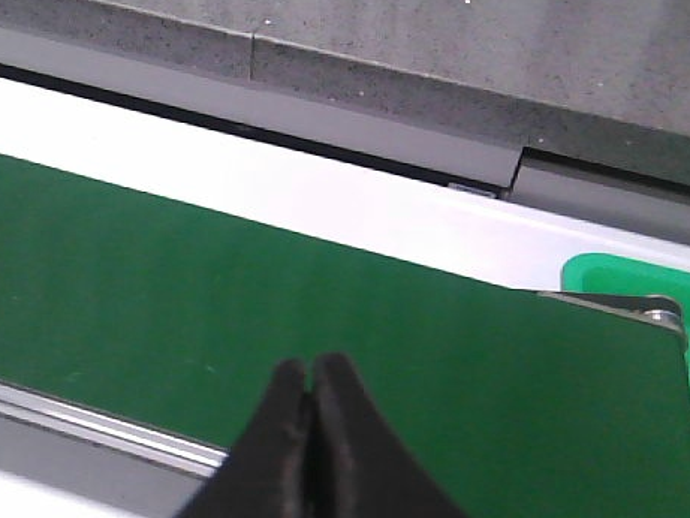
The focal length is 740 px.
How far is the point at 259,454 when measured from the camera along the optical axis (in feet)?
0.288

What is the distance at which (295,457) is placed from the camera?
8.7 cm

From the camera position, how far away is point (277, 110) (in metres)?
0.589

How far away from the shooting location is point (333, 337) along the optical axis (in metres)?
0.368

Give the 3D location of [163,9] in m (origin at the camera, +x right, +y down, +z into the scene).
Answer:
(-0.140, -0.193, 0.556)

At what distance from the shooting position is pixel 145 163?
0.559m

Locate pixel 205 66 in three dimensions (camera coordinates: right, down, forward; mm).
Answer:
(-110, -151, 568)

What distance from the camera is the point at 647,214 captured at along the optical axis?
0.583m

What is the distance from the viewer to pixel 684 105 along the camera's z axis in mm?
554

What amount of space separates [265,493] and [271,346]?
279 millimetres

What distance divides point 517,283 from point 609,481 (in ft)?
0.675

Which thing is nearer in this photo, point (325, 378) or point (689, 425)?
point (325, 378)

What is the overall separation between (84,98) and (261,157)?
17.2cm

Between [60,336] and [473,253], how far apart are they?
0.301 metres

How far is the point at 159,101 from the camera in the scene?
1.999 ft

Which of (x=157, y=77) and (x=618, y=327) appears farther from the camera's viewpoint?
(x=157, y=77)

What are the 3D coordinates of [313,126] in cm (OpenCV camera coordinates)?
(-2.6, -10.8, 59.3)

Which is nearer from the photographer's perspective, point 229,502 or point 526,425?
point 229,502

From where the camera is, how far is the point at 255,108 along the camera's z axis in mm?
593

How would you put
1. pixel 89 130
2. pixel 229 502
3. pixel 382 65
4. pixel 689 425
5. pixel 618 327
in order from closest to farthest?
pixel 229 502
pixel 689 425
pixel 618 327
pixel 382 65
pixel 89 130

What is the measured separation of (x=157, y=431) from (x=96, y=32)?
1.242ft

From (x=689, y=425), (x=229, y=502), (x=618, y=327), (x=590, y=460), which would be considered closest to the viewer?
(x=229, y=502)

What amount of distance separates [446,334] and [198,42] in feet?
1.038
